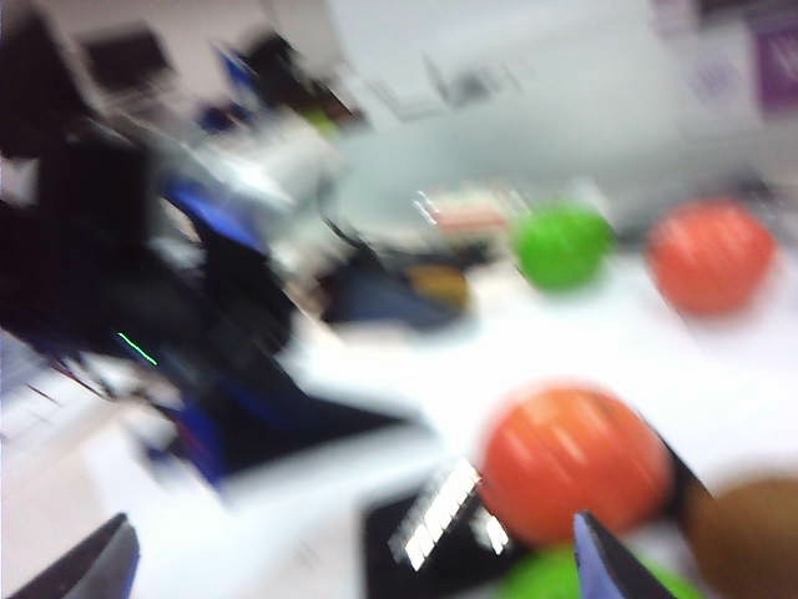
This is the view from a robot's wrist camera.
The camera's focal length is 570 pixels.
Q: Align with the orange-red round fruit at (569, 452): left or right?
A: right
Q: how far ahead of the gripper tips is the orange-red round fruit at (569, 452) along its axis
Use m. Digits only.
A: 0.097
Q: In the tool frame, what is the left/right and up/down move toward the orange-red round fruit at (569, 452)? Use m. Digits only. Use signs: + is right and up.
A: [0.070, -0.085]
